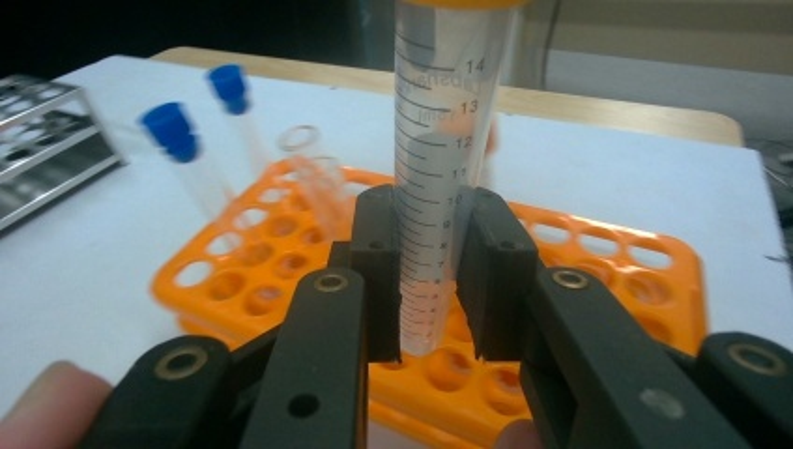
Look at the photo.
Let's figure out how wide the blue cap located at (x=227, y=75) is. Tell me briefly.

1.4 centimeters, roughly.

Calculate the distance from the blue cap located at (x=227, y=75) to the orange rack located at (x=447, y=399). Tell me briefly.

Around 16.8 centimeters, point to point.

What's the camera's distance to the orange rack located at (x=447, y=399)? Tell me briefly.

Roughly 14.7 centimeters from the viewpoint.

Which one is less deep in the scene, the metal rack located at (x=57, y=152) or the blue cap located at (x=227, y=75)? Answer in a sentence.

The blue cap is closest.

